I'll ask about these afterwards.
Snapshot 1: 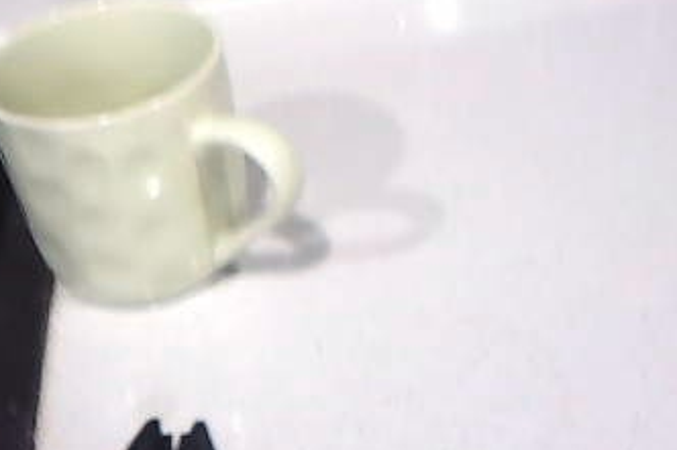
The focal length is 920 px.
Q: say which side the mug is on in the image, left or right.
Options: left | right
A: left
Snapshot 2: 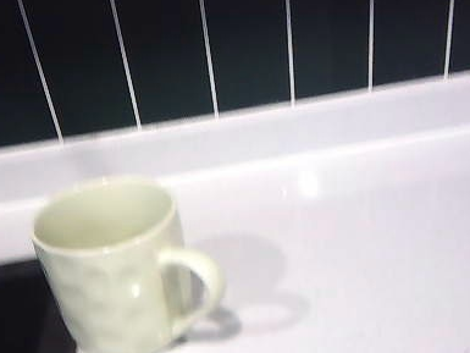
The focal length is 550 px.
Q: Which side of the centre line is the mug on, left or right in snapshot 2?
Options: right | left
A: left
